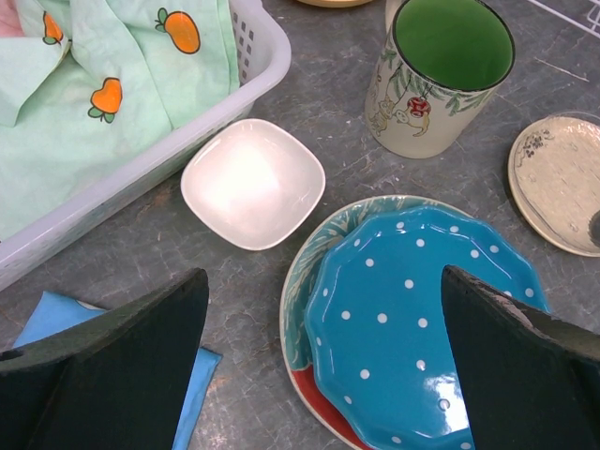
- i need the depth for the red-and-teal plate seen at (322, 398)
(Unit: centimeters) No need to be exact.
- That's 30 centimeters.
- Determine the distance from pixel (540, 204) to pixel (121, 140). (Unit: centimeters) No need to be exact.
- 39 centimeters or so.
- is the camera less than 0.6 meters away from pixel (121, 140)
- yes
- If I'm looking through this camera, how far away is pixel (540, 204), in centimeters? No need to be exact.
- I'd estimate 39 centimeters.
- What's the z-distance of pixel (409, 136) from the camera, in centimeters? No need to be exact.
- Close to 37 centimeters.
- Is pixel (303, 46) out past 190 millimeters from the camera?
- yes
